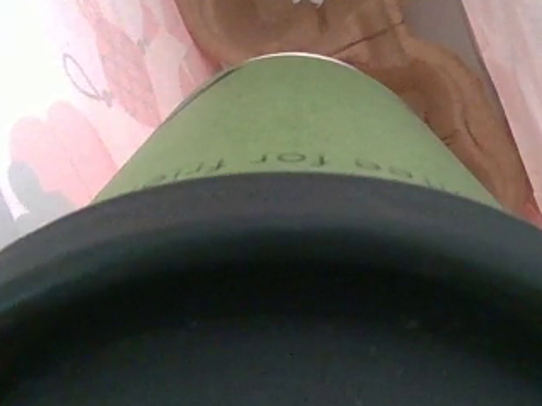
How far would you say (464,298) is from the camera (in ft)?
0.19

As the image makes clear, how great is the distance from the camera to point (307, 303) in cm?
5.7

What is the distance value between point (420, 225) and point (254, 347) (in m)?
0.02

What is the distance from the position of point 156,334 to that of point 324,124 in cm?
4.3

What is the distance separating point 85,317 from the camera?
61mm

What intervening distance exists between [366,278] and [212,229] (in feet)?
0.05

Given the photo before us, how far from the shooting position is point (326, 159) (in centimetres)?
7.3

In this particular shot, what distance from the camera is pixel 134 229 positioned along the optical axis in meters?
0.06

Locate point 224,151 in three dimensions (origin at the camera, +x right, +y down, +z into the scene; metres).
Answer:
(-0.006, -0.006, 0.081)

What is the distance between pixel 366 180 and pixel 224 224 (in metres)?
0.01

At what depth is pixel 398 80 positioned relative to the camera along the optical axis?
0.28m

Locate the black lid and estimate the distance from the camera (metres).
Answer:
(288,367), 0.053 metres

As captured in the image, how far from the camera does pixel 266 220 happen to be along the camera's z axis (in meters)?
0.05

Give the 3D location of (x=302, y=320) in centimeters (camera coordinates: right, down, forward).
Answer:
(0.3, 1.0, 5.6)

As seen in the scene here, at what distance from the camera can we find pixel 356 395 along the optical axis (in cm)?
5.2
